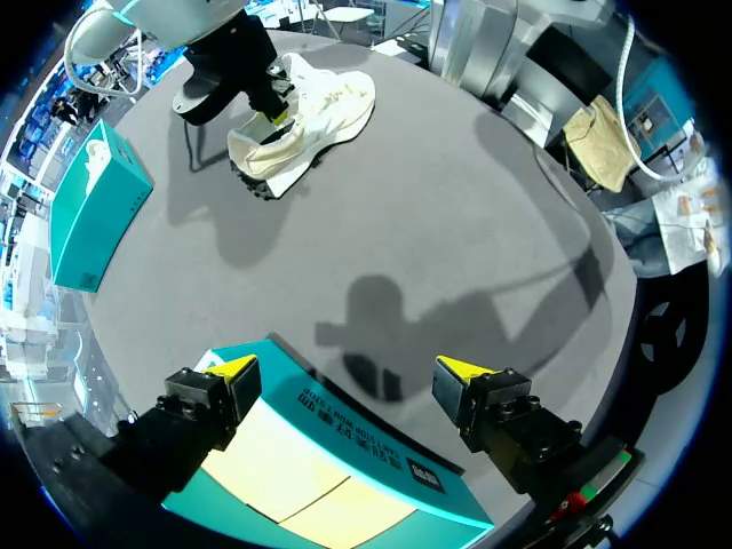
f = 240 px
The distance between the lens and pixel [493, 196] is 13.3 inches.
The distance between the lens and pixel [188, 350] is 11.6 inches.
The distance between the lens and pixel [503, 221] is 13.0 inches.
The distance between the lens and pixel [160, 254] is 12.7 inches.
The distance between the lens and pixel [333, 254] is 12.7 inches.
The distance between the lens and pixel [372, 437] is 9.1 inches.
